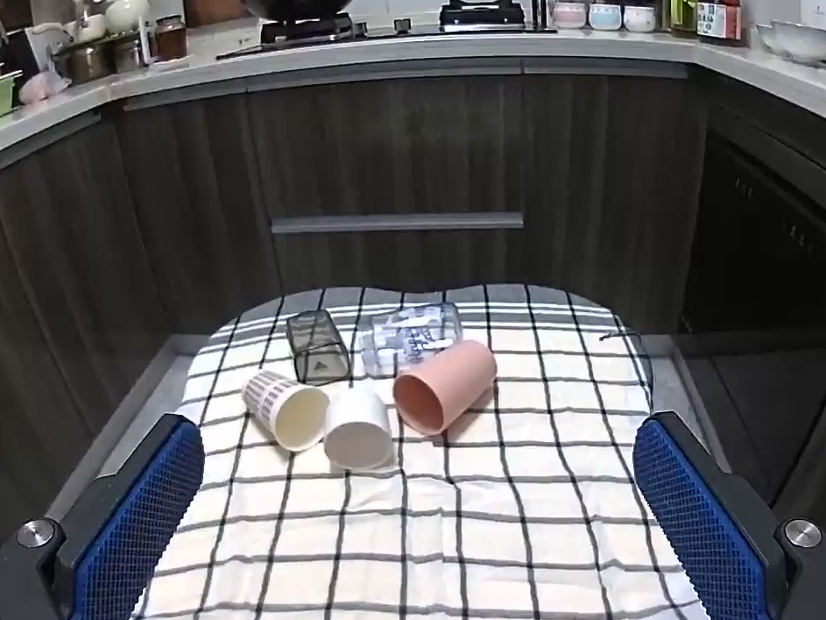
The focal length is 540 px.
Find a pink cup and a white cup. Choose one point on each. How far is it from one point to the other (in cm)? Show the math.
Pink cup: pixel (446, 385), depth ≈ 54.0 cm
White cup: pixel (358, 421), depth ≈ 49.4 cm
Gap across the image ≈ 8.8 cm
Depth gap = 54.0 − 49.4 = 4.6 cm
Distance = √(gap across the image² + depth gap²) = √(8.8² + 4.6²) = 9.9 cm
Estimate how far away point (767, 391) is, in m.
0.77
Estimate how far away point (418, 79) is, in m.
1.06
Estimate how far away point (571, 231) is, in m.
1.19
